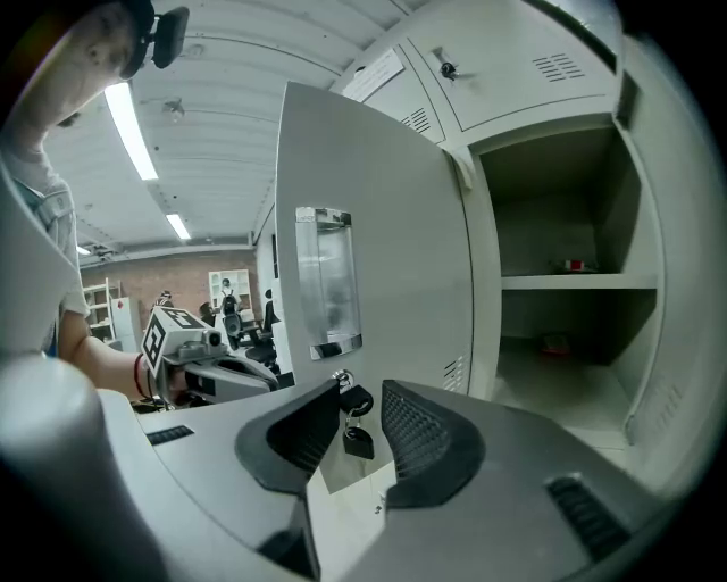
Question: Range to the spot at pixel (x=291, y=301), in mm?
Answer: 105

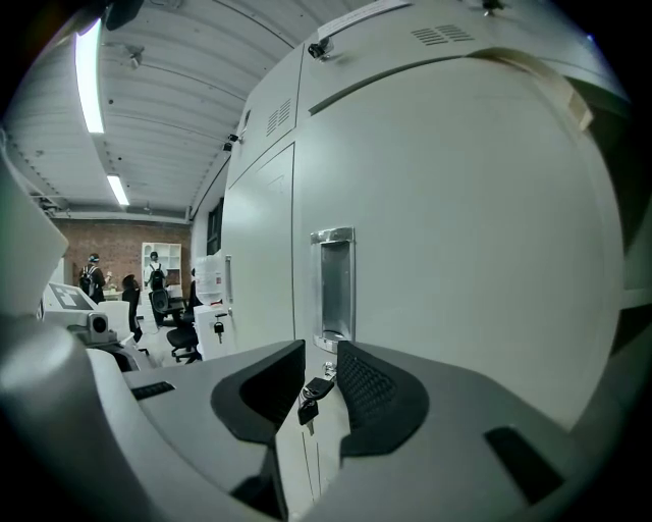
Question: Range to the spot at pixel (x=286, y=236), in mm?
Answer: 187

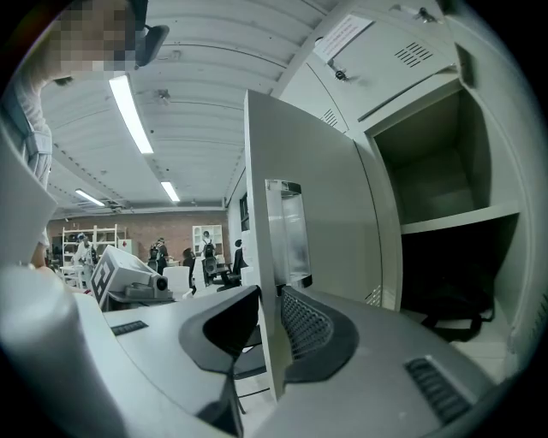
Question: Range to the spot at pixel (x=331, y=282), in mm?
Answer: 135

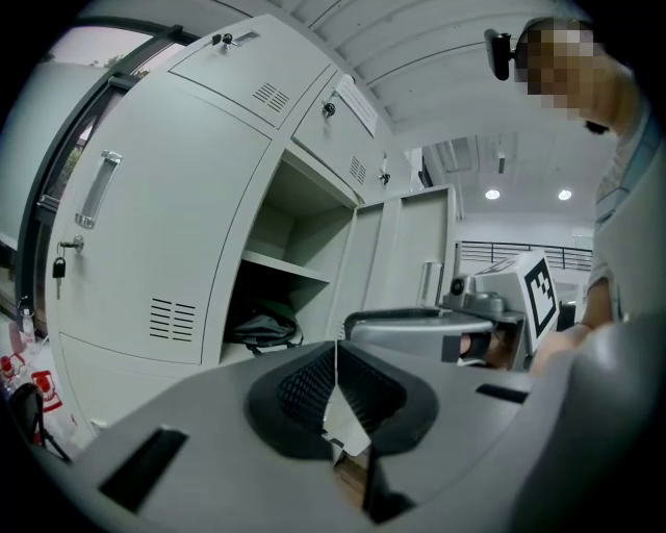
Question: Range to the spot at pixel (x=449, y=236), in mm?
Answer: 232

